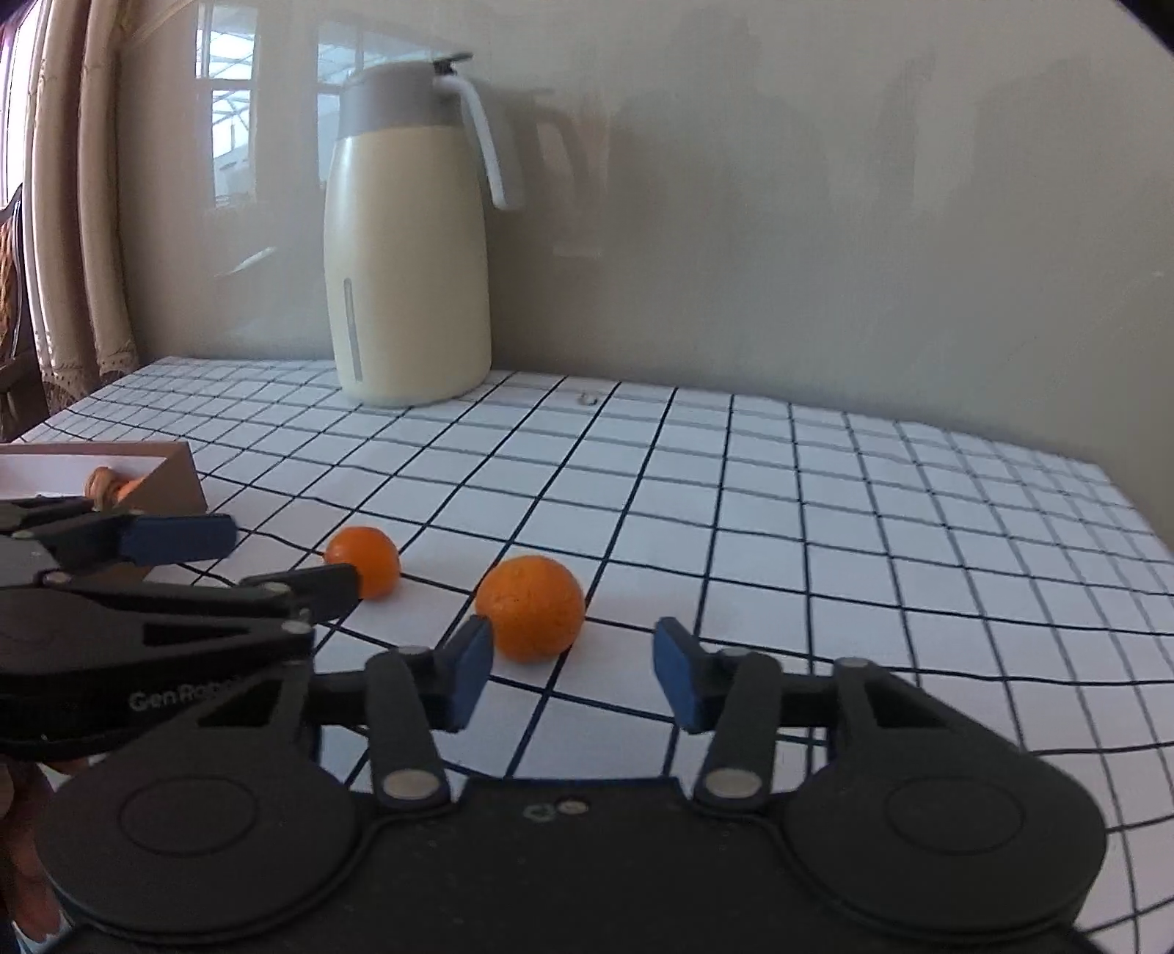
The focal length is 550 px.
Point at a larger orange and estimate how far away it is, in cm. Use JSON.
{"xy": [530, 607], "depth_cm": 18.6}
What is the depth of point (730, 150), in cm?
35.1
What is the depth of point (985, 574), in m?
0.232
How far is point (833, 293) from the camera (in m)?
0.382
